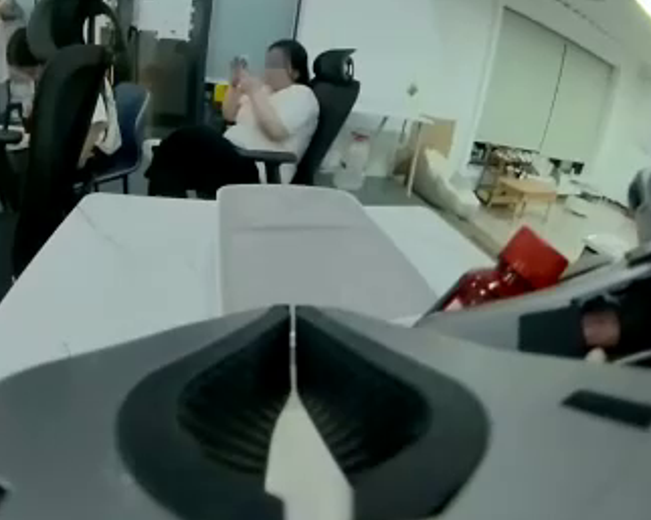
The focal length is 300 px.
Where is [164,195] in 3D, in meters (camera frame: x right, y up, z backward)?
(-0.676, 0.243, -1.168)

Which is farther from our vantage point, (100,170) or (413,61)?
(413,61)

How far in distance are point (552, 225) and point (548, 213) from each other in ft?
1.391

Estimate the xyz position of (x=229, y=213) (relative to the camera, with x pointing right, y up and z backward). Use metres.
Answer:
(-0.108, 0.049, -0.335)

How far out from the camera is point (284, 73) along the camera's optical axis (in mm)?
1171

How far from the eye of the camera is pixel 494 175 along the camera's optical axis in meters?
3.584

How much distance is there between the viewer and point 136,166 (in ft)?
4.046

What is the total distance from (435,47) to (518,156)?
1.947m

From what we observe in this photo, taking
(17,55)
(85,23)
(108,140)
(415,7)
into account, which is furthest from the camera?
(415,7)

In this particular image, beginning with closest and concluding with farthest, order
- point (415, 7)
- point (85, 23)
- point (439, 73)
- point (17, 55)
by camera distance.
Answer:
1. point (85, 23)
2. point (17, 55)
3. point (415, 7)
4. point (439, 73)

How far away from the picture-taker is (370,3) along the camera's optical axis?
2.170 meters

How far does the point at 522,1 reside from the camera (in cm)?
248.1

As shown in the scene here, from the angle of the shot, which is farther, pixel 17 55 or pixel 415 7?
pixel 415 7

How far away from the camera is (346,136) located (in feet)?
8.380

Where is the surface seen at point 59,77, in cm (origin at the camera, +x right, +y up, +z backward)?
(-38.2, 23.1, -28.7)

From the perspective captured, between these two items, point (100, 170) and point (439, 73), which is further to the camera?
point (439, 73)

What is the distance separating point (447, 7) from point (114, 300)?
3.643 m

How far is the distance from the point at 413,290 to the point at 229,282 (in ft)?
0.535

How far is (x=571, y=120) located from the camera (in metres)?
3.950

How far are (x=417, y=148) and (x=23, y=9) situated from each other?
402.8 cm

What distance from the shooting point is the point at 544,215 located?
3.690 m

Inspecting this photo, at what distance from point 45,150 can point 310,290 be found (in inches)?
18.14

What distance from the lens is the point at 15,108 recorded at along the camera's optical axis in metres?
1.191
